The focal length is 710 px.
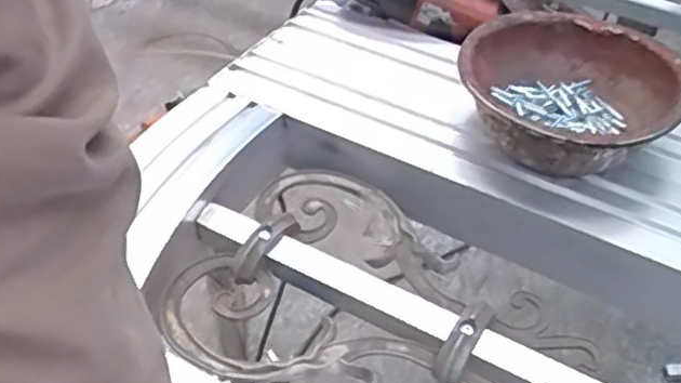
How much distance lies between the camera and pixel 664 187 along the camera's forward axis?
61.3cm

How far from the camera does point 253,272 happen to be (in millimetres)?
579

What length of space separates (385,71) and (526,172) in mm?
211

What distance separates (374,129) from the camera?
0.690m

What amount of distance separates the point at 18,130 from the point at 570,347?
1.427 ft

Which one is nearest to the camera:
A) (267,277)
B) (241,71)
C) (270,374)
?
(270,374)

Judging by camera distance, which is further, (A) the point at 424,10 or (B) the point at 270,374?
(A) the point at 424,10

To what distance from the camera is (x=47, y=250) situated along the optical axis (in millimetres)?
248

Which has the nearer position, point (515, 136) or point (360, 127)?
point (515, 136)

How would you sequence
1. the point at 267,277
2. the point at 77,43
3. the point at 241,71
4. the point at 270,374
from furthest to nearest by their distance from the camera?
the point at 241,71
the point at 267,277
the point at 270,374
the point at 77,43

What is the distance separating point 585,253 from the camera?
1.905ft

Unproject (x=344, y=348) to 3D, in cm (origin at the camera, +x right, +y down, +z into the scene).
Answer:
(0.3, 11.7, 52.8)

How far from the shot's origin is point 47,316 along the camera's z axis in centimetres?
24.3

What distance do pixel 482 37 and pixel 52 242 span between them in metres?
0.496

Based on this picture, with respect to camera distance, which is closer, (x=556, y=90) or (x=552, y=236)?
(x=552, y=236)

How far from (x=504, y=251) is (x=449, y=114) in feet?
0.490

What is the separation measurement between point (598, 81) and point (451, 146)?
0.157 metres

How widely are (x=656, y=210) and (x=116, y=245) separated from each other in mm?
482

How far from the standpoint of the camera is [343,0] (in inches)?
32.03

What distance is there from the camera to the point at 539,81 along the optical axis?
696 millimetres

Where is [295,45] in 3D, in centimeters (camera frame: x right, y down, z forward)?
(-4.8, -15.7, 77.6)

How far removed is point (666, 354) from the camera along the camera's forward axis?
590 mm

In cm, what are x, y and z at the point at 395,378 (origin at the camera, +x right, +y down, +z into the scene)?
(9.2, 31.4, 119.0)
